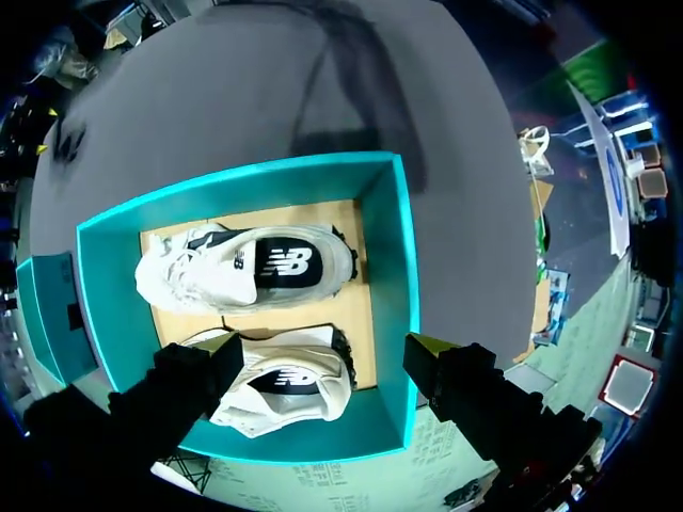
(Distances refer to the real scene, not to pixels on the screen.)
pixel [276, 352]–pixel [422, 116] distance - 39.7 cm.
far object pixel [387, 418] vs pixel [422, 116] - Pixel [422, 116].
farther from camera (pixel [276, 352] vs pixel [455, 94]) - Pixel [455, 94].
